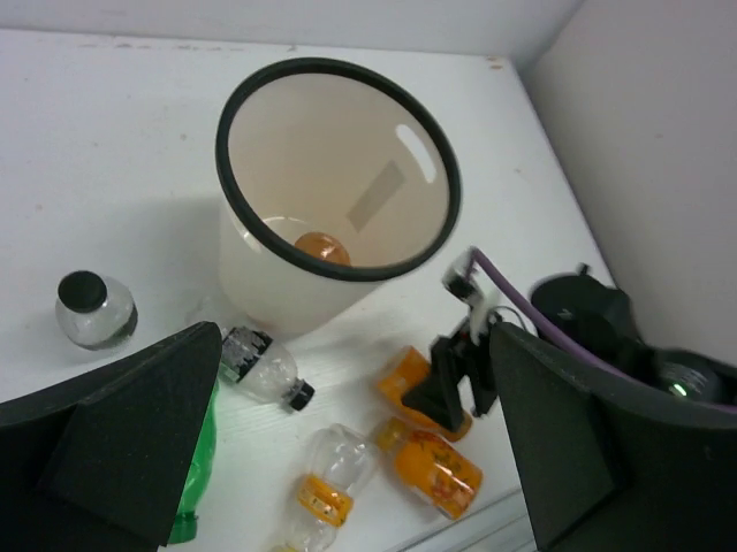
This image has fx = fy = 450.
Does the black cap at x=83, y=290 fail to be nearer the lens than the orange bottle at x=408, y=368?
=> no
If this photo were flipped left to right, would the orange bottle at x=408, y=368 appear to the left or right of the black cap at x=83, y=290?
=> left
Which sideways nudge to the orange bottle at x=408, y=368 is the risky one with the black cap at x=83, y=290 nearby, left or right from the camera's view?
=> left
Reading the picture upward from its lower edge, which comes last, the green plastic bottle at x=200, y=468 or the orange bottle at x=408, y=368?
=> the orange bottle
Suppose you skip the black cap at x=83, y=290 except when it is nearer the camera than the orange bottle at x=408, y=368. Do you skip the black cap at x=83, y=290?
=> no
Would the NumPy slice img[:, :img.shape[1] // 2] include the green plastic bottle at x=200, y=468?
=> yes
